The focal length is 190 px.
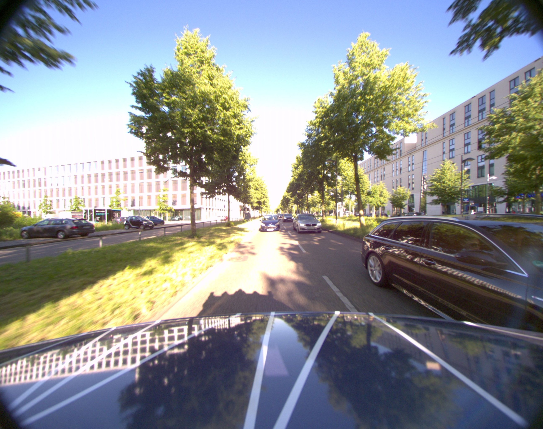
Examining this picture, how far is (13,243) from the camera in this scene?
466 inches

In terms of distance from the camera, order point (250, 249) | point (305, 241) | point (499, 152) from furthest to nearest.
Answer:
point (499, 152)
point (305, 241)
point (250, 249)

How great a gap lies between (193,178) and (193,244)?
4.52 m

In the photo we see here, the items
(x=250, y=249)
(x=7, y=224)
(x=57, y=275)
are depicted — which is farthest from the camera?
(x=7, y=224)

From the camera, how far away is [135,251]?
7885 mm

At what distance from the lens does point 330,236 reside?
13.2m

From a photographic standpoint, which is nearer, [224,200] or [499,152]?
[499,152]

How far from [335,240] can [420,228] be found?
7.85m

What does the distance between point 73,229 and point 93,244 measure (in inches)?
146

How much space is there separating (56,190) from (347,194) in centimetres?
8469

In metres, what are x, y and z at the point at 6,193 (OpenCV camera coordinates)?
(-92.25, -8.08, 66.20)

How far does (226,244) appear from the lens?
1032 cm

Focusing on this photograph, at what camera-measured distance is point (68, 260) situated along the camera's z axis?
20.2ft

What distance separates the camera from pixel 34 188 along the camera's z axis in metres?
61.2

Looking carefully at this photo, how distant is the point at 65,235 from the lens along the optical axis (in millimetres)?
13618

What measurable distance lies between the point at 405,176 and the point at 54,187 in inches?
4319

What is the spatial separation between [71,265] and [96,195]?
65264 mm

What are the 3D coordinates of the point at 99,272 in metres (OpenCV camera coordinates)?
(-4.64, 1.49, 5.10)

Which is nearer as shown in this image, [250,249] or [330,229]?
[250,249]

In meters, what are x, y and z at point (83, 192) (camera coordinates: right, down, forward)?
(-55.09, -7.13, 55.63)

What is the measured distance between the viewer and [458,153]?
4304 centimetres

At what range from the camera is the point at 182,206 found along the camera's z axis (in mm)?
46115

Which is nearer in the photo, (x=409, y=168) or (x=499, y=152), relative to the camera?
(x=499, y=152)
